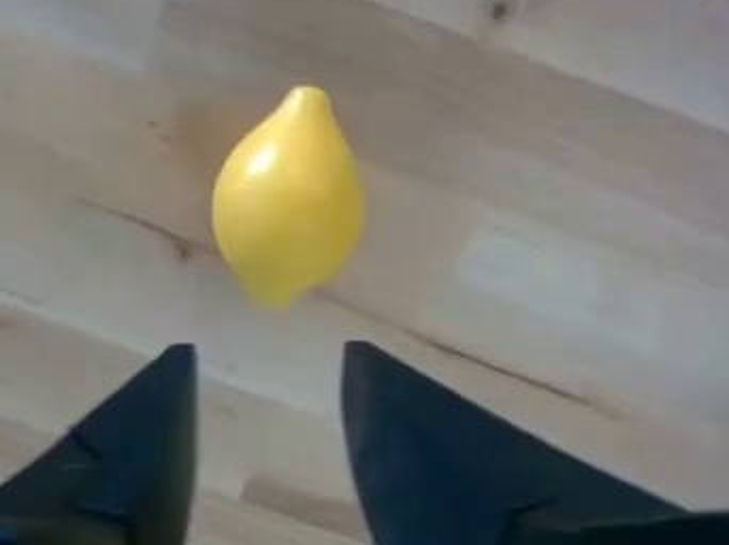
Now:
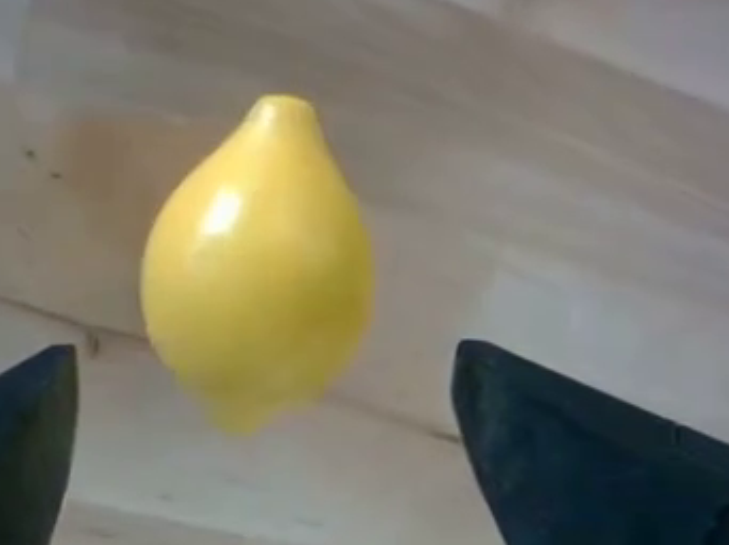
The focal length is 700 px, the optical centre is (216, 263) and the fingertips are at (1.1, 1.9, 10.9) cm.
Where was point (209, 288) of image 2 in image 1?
[248, 213]
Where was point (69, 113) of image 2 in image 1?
[179, 98]
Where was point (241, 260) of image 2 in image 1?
[269, 196]
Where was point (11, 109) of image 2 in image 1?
[142, 94]
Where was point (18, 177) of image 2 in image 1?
[143, 138]
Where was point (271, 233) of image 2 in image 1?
[290, 178]
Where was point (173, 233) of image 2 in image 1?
[229, 176]
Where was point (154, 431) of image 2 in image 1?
[222, 317]
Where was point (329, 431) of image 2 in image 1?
[343, 329]
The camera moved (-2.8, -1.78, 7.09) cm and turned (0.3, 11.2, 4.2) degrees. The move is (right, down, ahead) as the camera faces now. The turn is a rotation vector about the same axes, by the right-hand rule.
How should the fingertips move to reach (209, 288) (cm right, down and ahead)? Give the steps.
In image 1: (248, 213)
Lens distortion: small
With the camera's turn undone = (248, 213) rotated by (-0.3, -11.2, -4.2) degrees = (107, 219)
Disparity in x = 107 - 209 = -102 px
Pixels from centre = 107 - 216 = -109 px
Depth = (focal length * move right - pixels from centre * move ahead) / disparity = (700 * (-2.8) - (-109) * 7.09) / (-102) = (-1960 - (-772.81)) / (-102) = -1187.19 / (-102) = 11.6 cm
Right of the camera = (x - centre x) * depth / focal length = (209 - 216) * 11.6 / 700 = -0.1 cm
Down from the camera = (y - centre y) * depth / focal length = (288 - 263) * 11.6 / 700 = 0.4 cm
From the fingertips = (right, down, depth) - fingertips = (-0.1, 0.4, 11.6) - (1.1, 1.9, 10.9) = (-1.2, -1.5, 0.7) cm
Would closing now pinch that exact spot? maybe
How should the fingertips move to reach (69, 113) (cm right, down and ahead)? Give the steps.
In image 1: (179, 98)
Lens distortion: small
With the camera's turn undone = (179, 98) rotated by (-0.3, -11.2, -4.2) degrees = (26, 105)
Disparity in x = 26 - 69 = -43 px
Pixels from centre = 26 - 216 = -190 px
Depth = (focal length * move right - pixels from centre * move ahead) / disparity = (700 * (-2.8) - (-190) * 7.09) / (-43) = (-1960 - (-1347.1)) / (-43) = -612.9 / (-43) = 14.3 cm
Right of the camera = (x - centre x) * depth / focal length = (69 - 216) * 14.3 / 700 = -3.0 cm
Down from the camera = (y - centre y) * depth / focal length = (113 - 263) * 14.3 / 700 = -3.1 cm
From the fingertips = (right, down, depth) - fingertips = (-3.0, -3.1, 14.3) - (1.1, 1.9, 10.9) = (-4.1, -5.0, 3.4) cm
Would closing now pinch that exact spot? no
